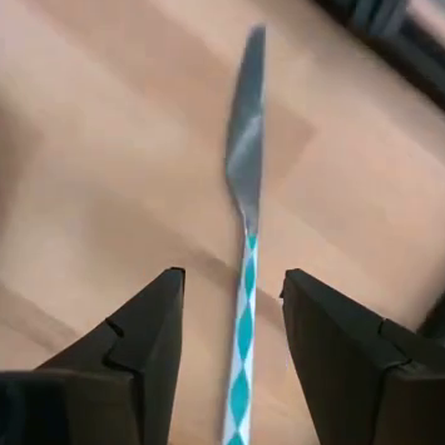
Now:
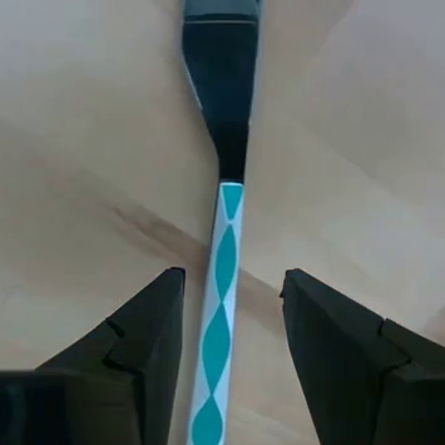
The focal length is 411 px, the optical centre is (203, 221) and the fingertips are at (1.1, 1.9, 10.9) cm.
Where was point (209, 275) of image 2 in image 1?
[240, 290]
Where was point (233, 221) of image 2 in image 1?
[253, 253]
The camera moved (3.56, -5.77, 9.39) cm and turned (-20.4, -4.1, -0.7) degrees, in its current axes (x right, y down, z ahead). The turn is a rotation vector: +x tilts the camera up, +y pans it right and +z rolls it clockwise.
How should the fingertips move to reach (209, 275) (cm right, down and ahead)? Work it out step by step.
Match in image 1: (240, 290)
Lens distortion: small
With the camera's turn undone = (240, 290) rotated by (20.4, 4.1, 0.7) degrees = (270, 143)
Parallax in y = 143 − 275 = -132 px
Pixels from centre = 143 − 221 = -78 px
Depth = (focal length × move down − pixels from centre × move ahead) / parallax = (411 × (-5.77) − (-78) × 9.39) / (-132) = (-2371.47 − (-732.42)) / (-132) = -1639.05 / (-132) = 12.4 cm
Right of the camera = (x − centre x) × depth / focal length = (209 − 203) × 12.4 / 411 = 0.2 cm
Down from the camera = (y − centre y) × depth / focal length = (275 − 221) × 12.4 / 411 = 1.6 cm
From the fingertips = (right, down, depth) − fingertips = (0.2, 1.6, 12.4) − (1.1, 1.9, 10.9) = (-0.9, -0.3, 1.5) cm
If I closed now, would that point be between the fingertips? maybe
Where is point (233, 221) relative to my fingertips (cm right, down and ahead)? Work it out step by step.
Match in image 1: (253, 253)
Lens distortion: small
With the camera's turn undone = (253, 253) rotated by (20.4, 4.1, 0.7) degrees = (286, 104)
Parallax in y = 104 − 221 = -117 px
Pixels from centre = 104 − 221 = -117 px
Depth = (focal length × move down − pixels from centre × move ahead) / parallax = (411 × (-5.77) − (-117) × 9.39) / (-117) = (-2371.47 − (-1098.63)) / (-117) = -1272.84 / (-117) = 10.9 cm
Right of the camera = (x − centre x) × depth / focal length = (233 − 203) × 10.9 / 411 = 0.8 cm
Down from the camera = (y − centre y) × depth / focal length = (221 − 221) × 10.9 / 411 = 0.0 cm
From the fingertips = (right, down, depth) − fingertips = (0.8, 0.0, 10.9) − (1.1, 1.9, 10.9) = (-0.3, -1.9, 0.0) cm
If I closed now, would that point be between the fingertips? maybe
